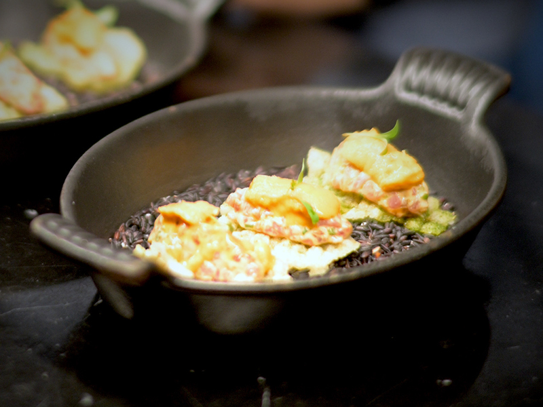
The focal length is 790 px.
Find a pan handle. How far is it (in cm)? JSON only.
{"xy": [448, 83], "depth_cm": 36.3}
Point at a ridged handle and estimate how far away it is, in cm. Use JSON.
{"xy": [89, 249], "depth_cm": 25.7}
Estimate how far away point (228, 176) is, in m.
0.380
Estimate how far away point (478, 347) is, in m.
0.301
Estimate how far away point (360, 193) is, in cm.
35.2
